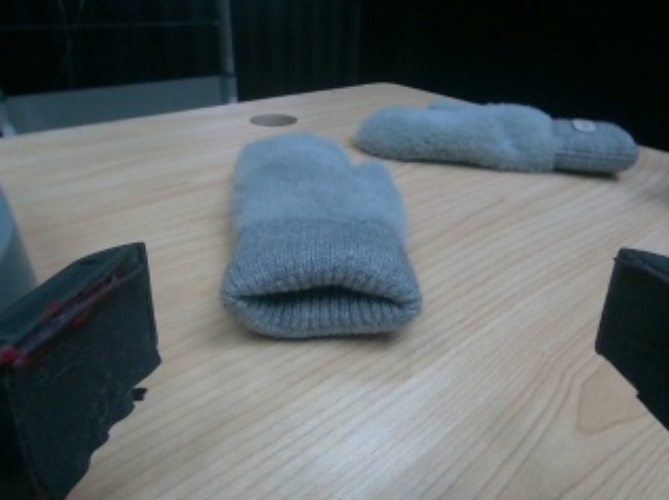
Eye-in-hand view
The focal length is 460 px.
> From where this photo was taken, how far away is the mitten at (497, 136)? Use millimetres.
371 millimetres.
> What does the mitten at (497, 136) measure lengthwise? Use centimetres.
21.8 centimetres.
